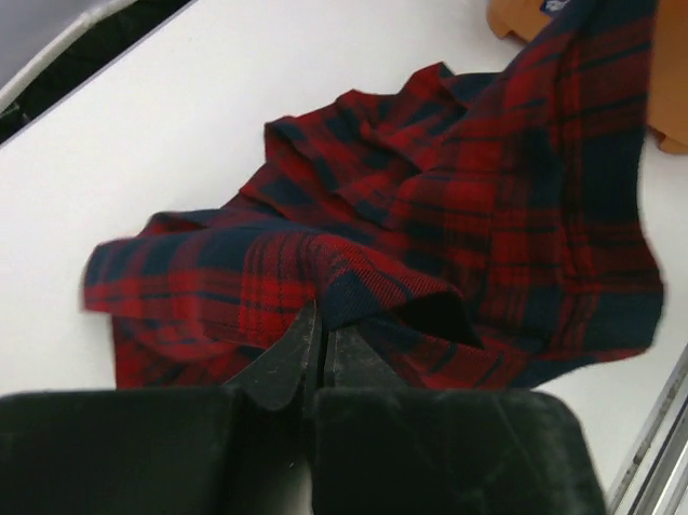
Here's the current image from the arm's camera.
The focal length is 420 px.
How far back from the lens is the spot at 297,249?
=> about 17.0 centimetres
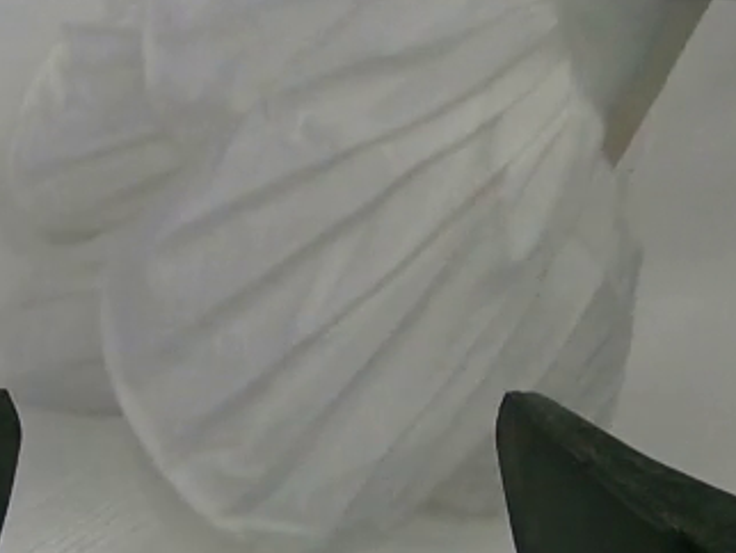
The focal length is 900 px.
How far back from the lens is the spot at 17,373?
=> about 41.7 centimetres
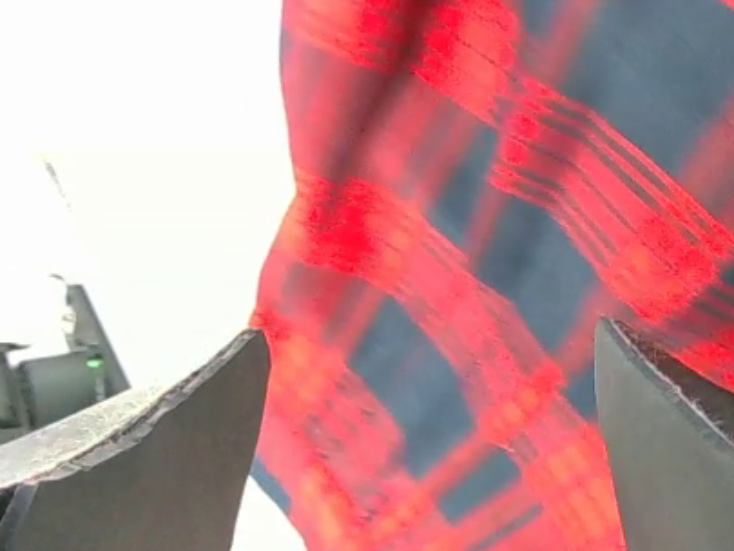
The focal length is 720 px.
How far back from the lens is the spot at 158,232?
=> about 52.9 centimetres
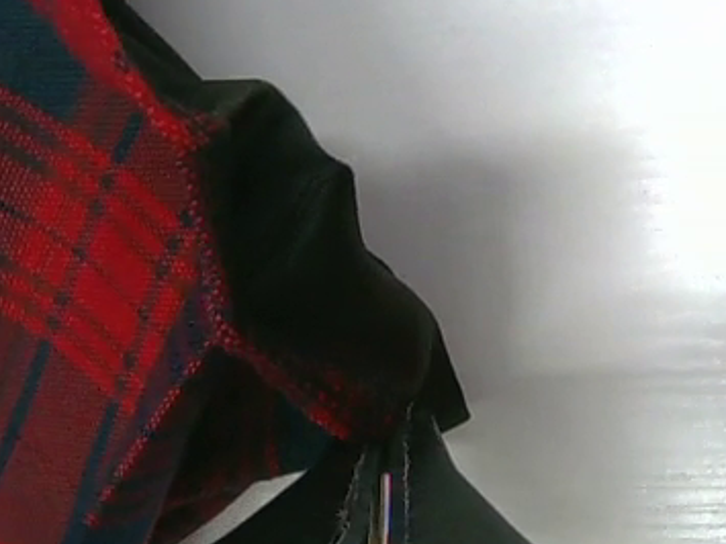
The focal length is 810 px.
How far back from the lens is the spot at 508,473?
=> about 16.0 centimetres
